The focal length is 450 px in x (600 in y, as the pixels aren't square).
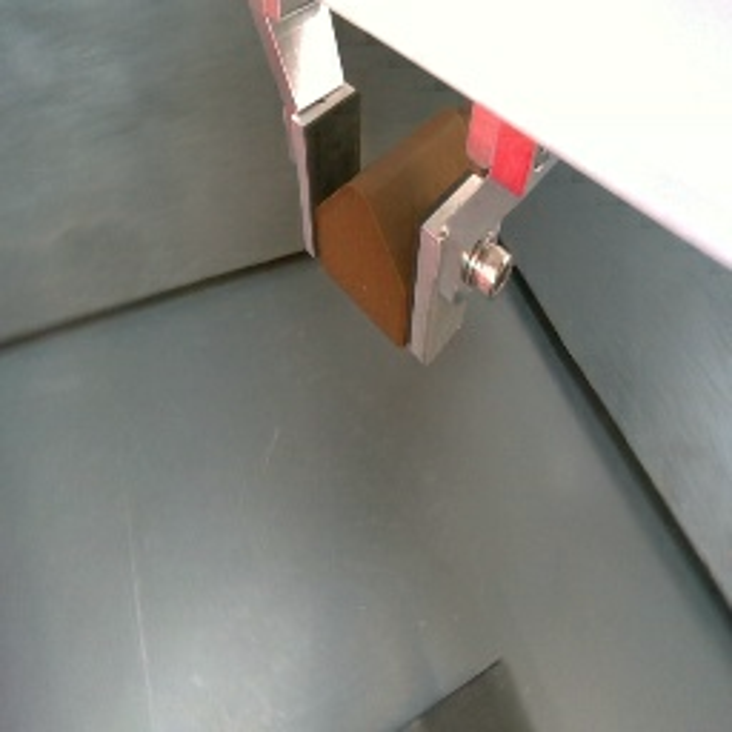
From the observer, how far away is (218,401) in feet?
0.800

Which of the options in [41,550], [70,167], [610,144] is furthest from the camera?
[70,167]

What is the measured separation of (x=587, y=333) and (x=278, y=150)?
7.92 inches

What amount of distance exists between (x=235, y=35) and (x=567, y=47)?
24.0cm

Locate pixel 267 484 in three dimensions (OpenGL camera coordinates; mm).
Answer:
(-46, -45, -225)

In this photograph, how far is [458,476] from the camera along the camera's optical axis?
23.5cm

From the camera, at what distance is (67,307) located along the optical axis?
25.0 centimetres

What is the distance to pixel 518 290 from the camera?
0.969ft

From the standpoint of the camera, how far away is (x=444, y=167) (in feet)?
0.428

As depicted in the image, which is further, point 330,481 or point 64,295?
point 64,295

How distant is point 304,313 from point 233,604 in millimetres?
131

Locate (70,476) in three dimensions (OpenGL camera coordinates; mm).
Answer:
(-143, -41, -220)

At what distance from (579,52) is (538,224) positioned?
0.241m

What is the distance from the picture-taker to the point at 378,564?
0.212 metres

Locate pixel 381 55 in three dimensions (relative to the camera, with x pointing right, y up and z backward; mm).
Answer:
(15, 148, -282)

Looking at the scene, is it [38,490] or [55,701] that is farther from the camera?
[38,490]

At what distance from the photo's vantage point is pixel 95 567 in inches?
7.96

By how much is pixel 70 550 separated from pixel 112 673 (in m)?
0.049

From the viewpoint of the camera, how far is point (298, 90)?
123 millimetres

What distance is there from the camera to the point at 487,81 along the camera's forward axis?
73 mm

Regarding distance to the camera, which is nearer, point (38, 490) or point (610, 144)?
point (610, 144)

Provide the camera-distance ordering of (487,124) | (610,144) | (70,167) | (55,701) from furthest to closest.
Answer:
(70,167), (55,701), (487,124), (610,144)

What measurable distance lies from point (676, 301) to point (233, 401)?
24.1 centimetres
